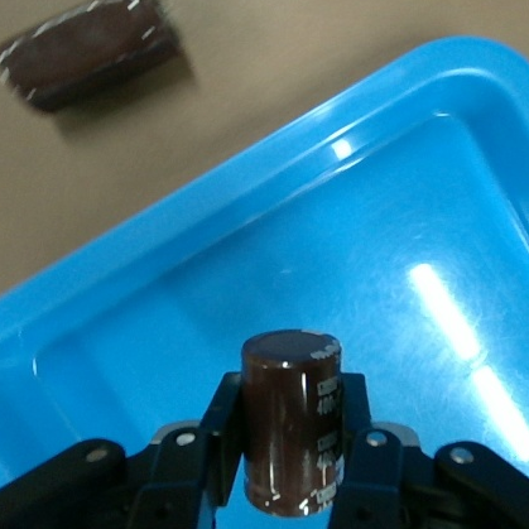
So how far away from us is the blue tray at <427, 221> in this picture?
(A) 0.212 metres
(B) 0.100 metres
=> A
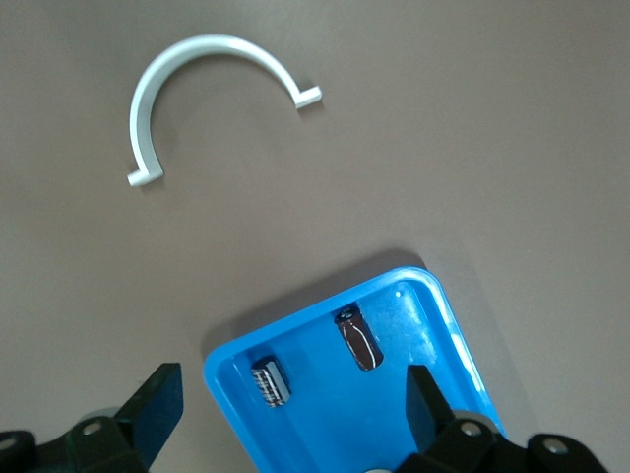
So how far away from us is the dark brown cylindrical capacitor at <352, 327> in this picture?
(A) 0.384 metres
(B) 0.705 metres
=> A
